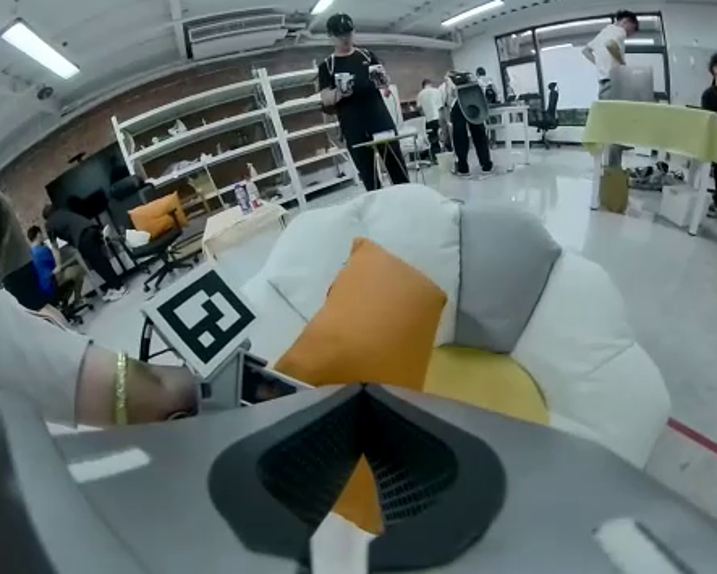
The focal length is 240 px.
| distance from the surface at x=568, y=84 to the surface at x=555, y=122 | 100.7 centimetres. |
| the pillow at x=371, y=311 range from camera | 29.7 centimetres. |
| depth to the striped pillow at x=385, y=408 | Striped pillow not found. |
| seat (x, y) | x=588, y=340 |
